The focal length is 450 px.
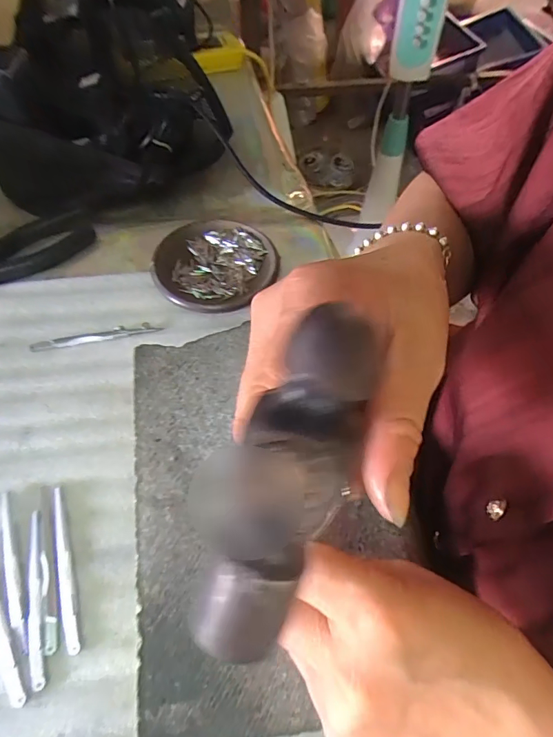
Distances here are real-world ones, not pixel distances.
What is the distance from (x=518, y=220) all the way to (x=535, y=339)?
7.7 cm

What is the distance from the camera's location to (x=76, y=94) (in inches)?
19.78

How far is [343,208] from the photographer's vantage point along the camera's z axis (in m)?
1.263

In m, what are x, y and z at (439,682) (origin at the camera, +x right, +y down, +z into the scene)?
(0.055, 0.107, 0.152)

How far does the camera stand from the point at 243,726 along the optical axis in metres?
0.208

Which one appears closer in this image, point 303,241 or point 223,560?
point 223,560

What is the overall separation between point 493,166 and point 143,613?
317 mm

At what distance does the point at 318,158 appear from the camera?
1.308 metres

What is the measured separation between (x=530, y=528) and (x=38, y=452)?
0.319 meters

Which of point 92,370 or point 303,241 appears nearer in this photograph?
point 92,370

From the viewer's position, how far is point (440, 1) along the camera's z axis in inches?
25.08

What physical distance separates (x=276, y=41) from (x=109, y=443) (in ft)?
4.492

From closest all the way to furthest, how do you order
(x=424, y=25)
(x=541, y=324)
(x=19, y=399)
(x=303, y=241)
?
(x=541, y=324) → (x=19, y=399) → (x=303, y=241) → (x=424, y=25)

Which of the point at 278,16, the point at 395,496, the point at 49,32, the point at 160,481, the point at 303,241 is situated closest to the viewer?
the point at 395,496

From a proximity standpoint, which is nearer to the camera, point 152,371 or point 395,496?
point 395,496

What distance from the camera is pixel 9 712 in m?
0.250

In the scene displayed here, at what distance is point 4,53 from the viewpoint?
1.387 ft

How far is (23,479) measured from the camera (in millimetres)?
320

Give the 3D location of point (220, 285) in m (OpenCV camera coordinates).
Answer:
(-0.052, -0.076, 0.411)

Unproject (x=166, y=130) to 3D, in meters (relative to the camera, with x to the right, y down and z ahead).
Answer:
(-0.120, -0.260, 0.488)

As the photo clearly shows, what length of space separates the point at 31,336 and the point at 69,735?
0.284 m

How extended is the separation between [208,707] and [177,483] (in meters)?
0.111

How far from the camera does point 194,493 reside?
0.264 metres
